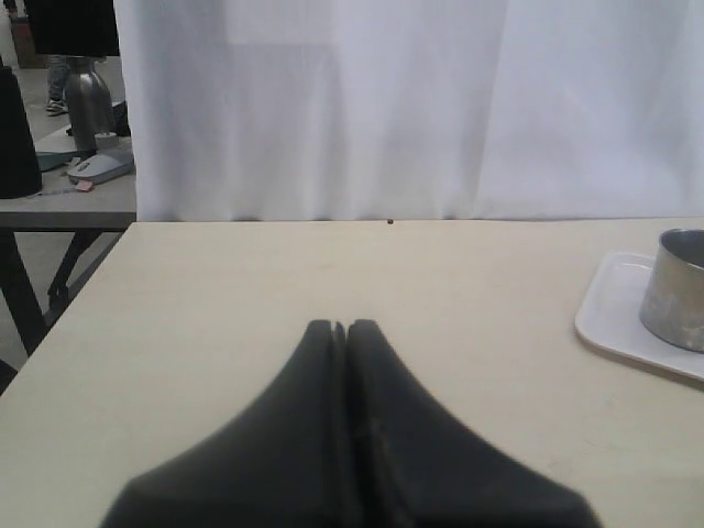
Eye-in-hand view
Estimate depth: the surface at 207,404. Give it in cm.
39.1 centimeters
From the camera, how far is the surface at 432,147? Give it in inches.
25.1 inches
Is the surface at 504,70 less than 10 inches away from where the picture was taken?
no
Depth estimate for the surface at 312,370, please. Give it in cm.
9.1 centimeters
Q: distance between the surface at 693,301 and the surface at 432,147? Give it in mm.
310 millimeters
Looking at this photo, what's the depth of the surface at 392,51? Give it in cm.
58.5 centimeters
